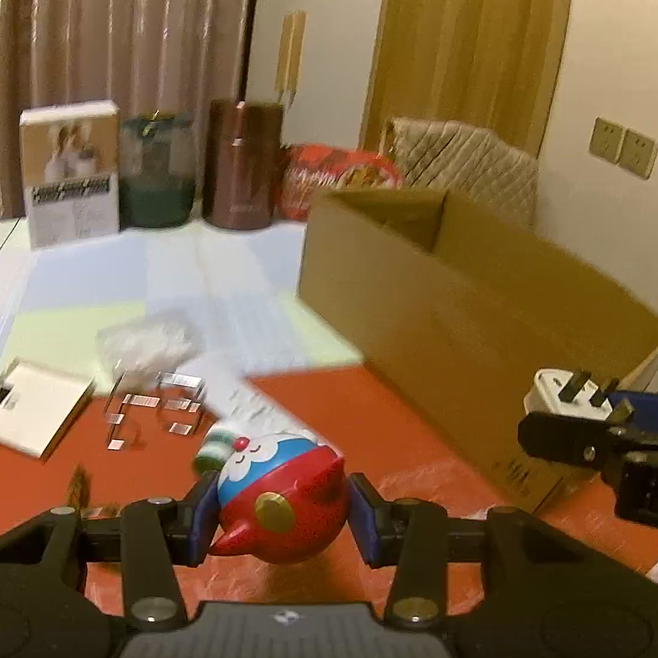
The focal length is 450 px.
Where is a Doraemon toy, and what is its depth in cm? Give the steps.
Position in the image: (283, 491)
Endpoints: (217, 490), (347, 506)
Size in the image = √((347 - 217)² + (506 - 490)²) = 131 px
Real size ≈ 4.0 cm
Distance = focal length · real size / size in the image = 450 · 4.0 / 131 = 13.7 cm
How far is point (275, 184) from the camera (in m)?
0.635
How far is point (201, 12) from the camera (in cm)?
108.6
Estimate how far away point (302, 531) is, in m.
0.125
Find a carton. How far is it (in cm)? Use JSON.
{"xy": [454, 302], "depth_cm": 30.2}
